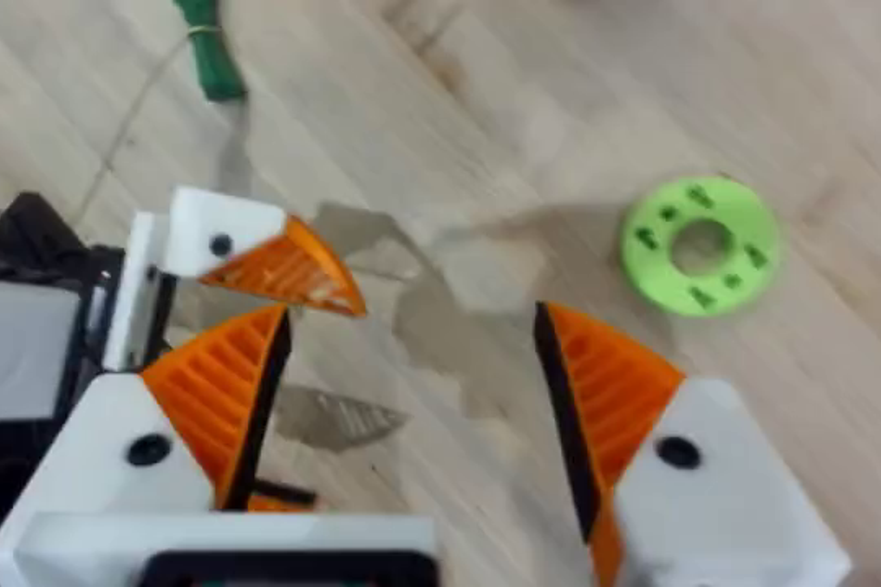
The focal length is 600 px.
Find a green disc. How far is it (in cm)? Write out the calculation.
Pixel: (690, 201)
Opposite edges: (701, 176), (701, 315)
Size in pixels = 315 - 176 = 139 px
Physical size: about 8.6 cm
Depth = focal length * physical size / size in pixels = 600 * 8.6 / 139 = 37.1 cm
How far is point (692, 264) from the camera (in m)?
0.385
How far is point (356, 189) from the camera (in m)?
0.430
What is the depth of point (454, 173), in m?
0.414
